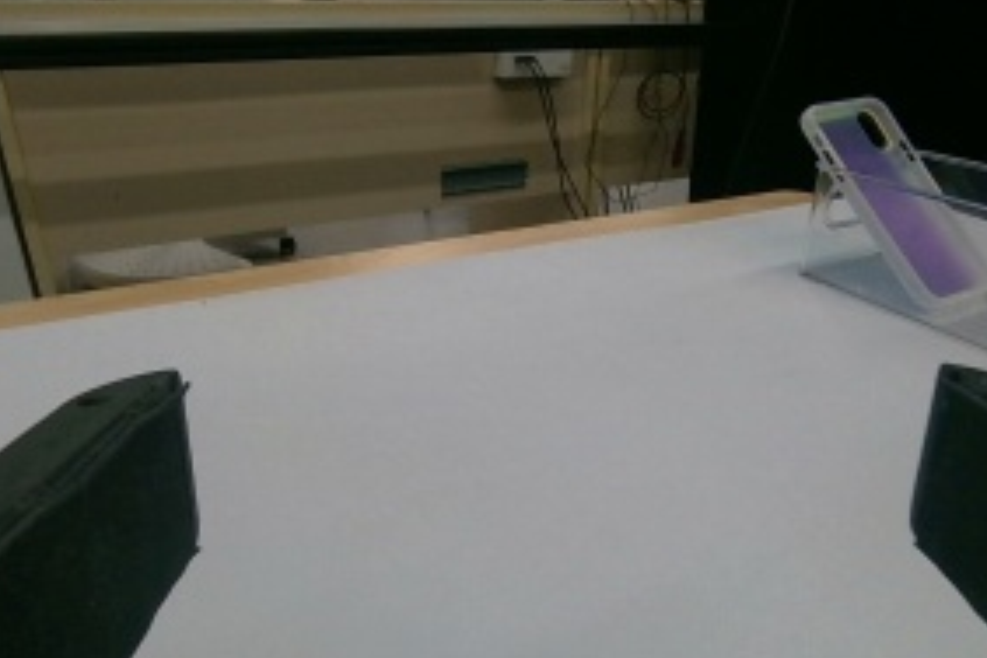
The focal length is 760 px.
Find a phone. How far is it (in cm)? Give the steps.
Location: (852, 131)
Edges: (833, 104), (966, 305)
Span in pixels = sqrt((966 - 833)^2 + (305 - 104)^2) = 241 px
Physical span ≈ 15.3 cm
Distance = focal length * physical span / span in pixels = 760 * 15.3 / 241 = 48.2 cm
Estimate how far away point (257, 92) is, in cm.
137.7
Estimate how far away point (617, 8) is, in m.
1.564
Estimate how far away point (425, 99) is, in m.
1.530
